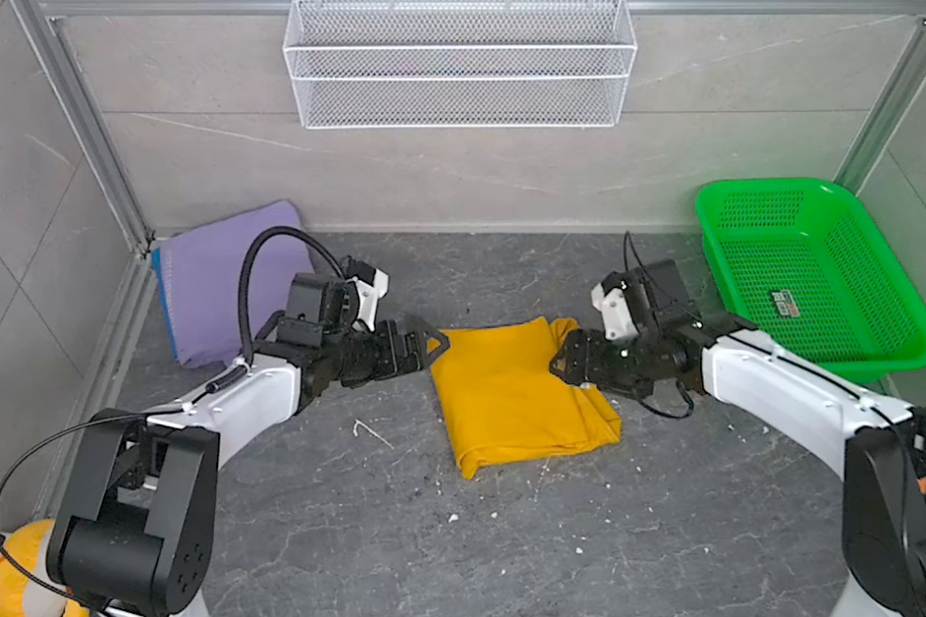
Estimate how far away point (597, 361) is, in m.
0.84
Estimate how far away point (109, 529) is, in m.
0.49
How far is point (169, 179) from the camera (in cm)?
116.6
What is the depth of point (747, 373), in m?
0.62
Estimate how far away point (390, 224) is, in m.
1.25
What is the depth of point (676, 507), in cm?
92.4
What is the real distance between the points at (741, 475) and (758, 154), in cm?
51.6
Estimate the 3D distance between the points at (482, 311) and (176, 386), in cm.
46.8
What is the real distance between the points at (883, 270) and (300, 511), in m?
0.91
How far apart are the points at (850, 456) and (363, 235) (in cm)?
87.0
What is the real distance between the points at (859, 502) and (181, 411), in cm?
49.8
